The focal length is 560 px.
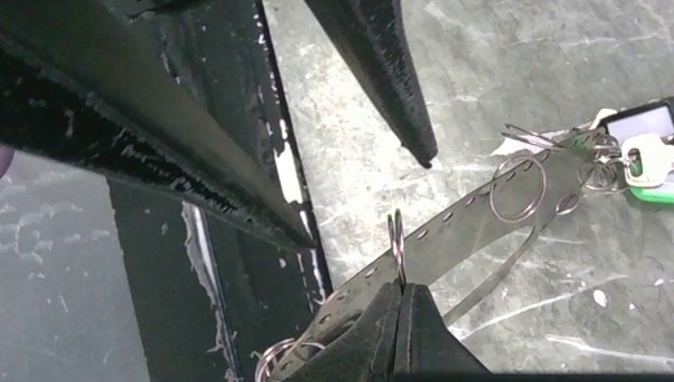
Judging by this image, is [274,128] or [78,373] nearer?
[274,128]

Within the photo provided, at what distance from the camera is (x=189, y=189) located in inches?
4.02

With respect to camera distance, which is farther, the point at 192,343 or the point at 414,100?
the point at 192,343

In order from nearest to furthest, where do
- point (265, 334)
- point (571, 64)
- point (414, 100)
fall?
point (414, 100) < point (571, 64) < point (265, 334)

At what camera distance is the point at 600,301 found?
0.255 m

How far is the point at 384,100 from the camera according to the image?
0.114 meters

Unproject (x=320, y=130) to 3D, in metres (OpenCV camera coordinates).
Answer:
(-0.008, -0.033, 0.318)

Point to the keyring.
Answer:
(518, 188)

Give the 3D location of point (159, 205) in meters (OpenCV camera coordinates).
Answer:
(-0.101, 0.009, 0.345)

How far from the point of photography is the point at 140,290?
34.5cm

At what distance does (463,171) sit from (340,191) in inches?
2.68

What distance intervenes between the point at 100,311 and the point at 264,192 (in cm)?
27.9

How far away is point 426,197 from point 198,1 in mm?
181

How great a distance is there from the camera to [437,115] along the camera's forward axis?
0.294 metres

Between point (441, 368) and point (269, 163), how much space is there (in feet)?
0.830

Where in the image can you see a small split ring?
[396, 244]

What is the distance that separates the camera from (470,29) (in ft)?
0.959

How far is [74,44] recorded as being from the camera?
0.262 ft

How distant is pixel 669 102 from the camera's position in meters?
0.250
